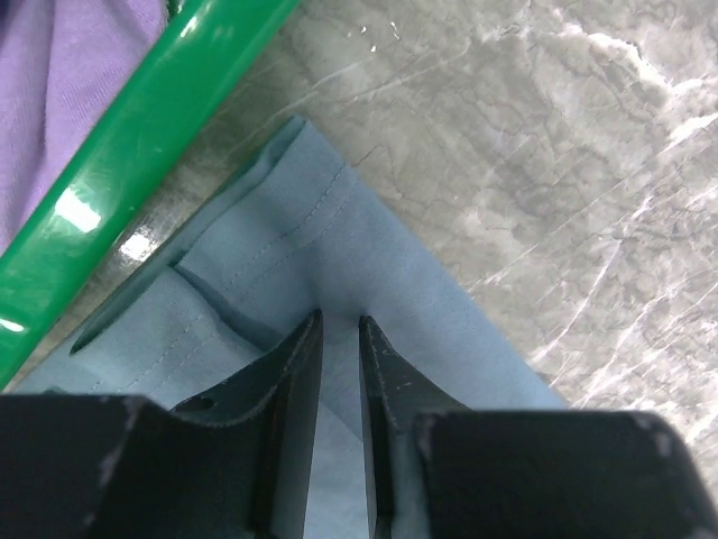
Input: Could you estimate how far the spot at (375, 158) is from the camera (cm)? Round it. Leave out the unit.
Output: 14
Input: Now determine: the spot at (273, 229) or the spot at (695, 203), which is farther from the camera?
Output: spot at (695, 203)
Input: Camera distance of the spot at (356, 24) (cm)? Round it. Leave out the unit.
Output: 12
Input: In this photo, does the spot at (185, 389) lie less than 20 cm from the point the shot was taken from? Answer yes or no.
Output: Yes
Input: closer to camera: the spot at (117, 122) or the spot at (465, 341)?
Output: spot at (117, 122)
